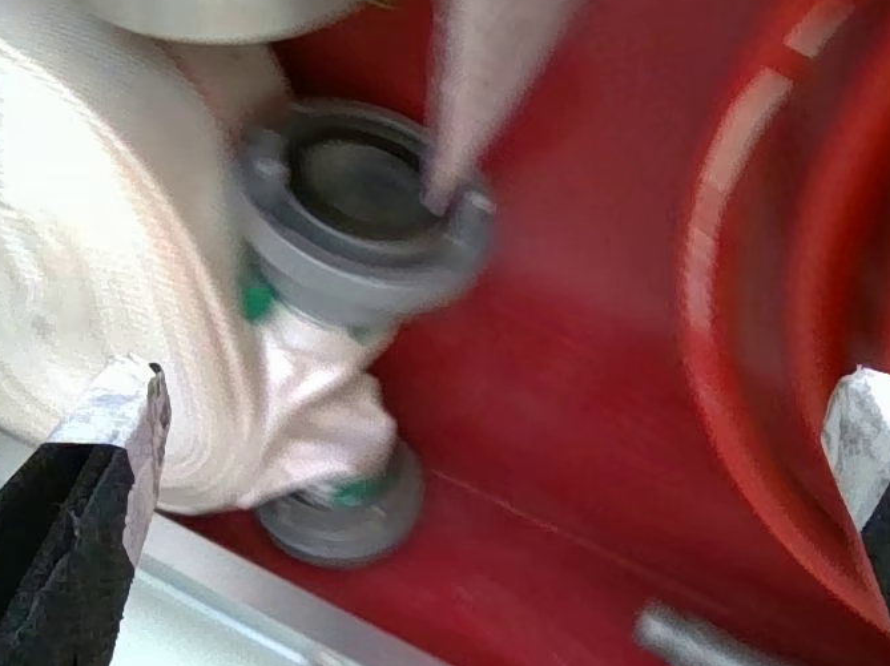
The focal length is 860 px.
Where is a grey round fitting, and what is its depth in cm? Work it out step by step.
Position in the image: (367, 258)
Endpoints: (241, 214), (492, 214)
Apparent size = 492 - 241 = 251 px
Physical size ≈ 10.6 cm
Distance = focal length · physical size / apparent size = 860 · 10.6 / 251 = 36.3 cm
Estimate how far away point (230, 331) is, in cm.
37.2
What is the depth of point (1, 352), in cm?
44.6
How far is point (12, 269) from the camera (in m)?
0.39
